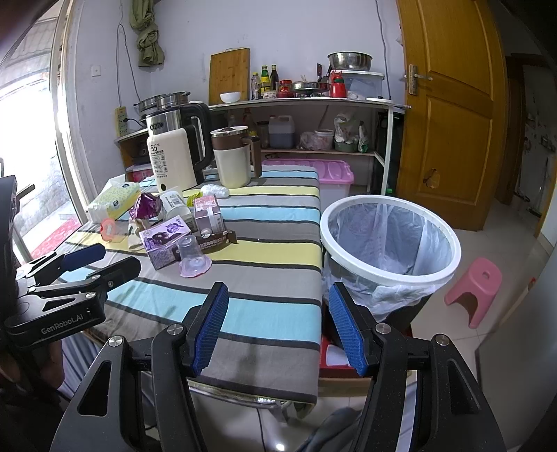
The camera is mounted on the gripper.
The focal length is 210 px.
Q1. Which would the camera see as farther away: the surface at 314,154 or the surface at 360,257?
A1. I think the surface at 314,154.

Q2. Verify: the surface at 310,118 has smaller depth from the camera than the surface at 253,228.
A2. No.

Q3. Of the two, the surface at 189,245 and the surface at 381,151, which one is farther back?
A3. The surface at 381,151 is deeper.

Q4. Give me the range from the camera to the surface at 97,293. (Unit: millimeters)
A4. That's 99mm.

